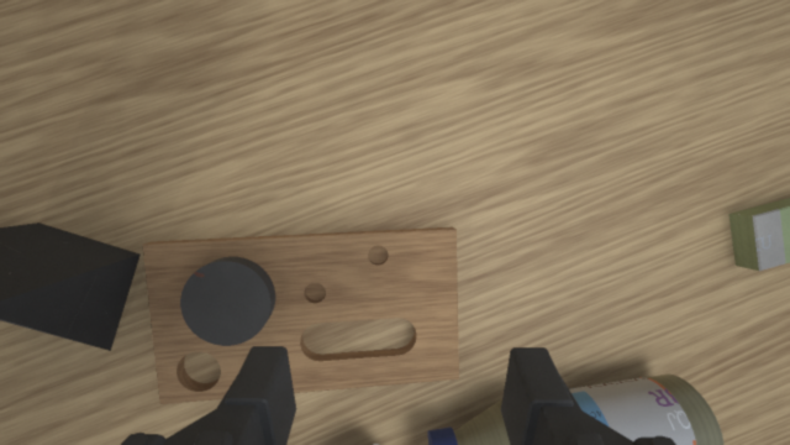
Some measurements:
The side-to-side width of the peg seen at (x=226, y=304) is 4.4 cm.
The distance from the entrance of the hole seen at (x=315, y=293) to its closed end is 0.6 cm.
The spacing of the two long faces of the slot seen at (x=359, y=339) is 2.2 cm.
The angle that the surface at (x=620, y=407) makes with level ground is 64°.
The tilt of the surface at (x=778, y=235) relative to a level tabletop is 0°.
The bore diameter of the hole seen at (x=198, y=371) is 2.3 cm.
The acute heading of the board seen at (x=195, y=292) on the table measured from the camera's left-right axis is 2°.
